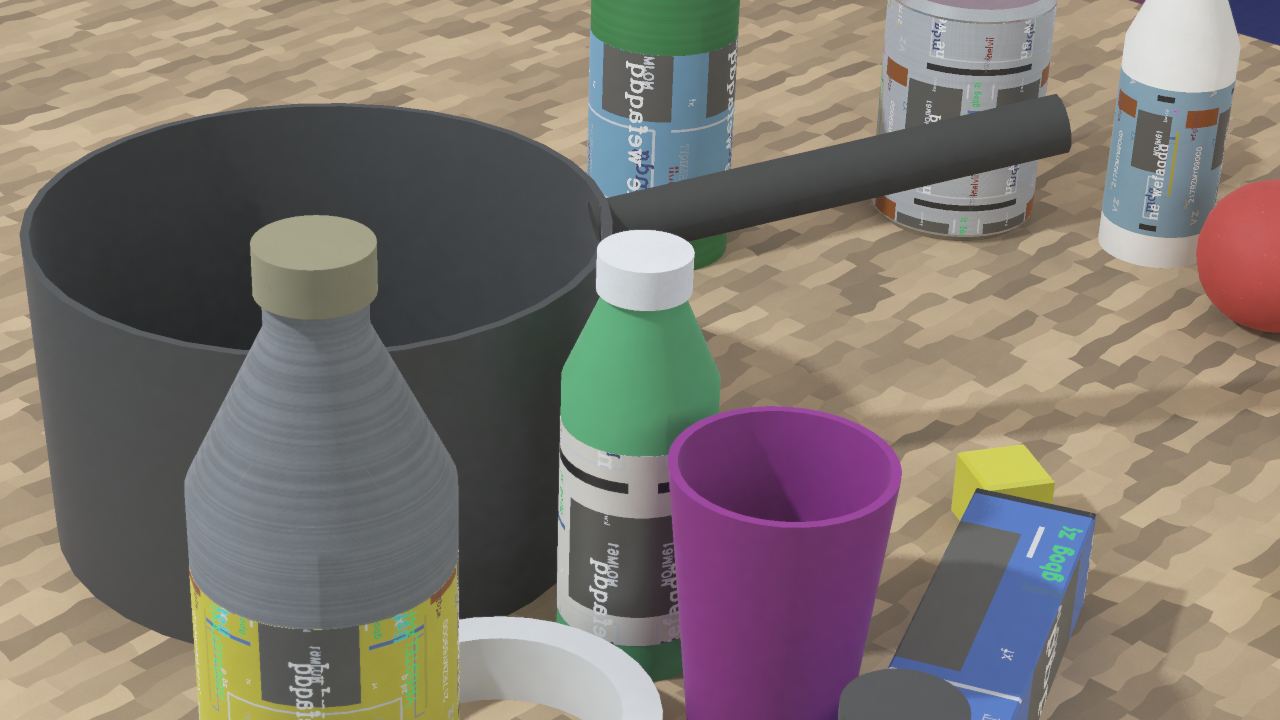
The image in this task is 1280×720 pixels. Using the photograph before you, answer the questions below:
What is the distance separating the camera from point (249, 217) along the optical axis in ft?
3.065

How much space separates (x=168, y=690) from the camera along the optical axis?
0.790m

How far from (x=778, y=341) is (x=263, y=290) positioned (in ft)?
1.502

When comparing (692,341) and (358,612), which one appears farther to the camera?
(692,341)

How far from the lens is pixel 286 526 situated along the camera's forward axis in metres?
0.586

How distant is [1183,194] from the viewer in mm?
1068

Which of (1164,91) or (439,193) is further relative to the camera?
(1164,91)

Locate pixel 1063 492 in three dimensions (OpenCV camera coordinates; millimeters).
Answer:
(158, 49, 915)

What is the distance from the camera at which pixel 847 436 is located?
74.8cm

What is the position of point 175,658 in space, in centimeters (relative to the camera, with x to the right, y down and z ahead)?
(-15.3, 9.8, 80.6)

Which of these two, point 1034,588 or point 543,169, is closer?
point 1034,588

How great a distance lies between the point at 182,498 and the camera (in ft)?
2.571

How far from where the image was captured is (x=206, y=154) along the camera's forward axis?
0.915m

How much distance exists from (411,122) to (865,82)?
40.1 centimetres

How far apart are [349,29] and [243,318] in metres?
0.389

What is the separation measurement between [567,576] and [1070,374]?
28.9 cm

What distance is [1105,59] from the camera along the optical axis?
1.304 meters
